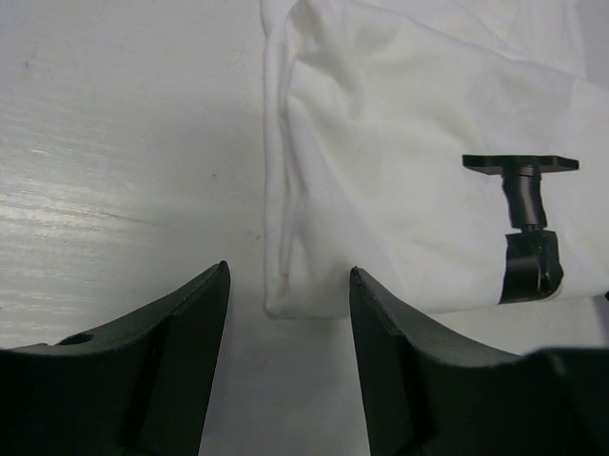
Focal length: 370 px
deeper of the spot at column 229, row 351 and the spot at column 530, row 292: The spot at column 530, row 292
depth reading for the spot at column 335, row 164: 16.1 centimetres
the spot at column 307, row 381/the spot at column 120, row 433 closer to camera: The spot at column 120, row 433
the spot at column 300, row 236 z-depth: 15.6 centimetres
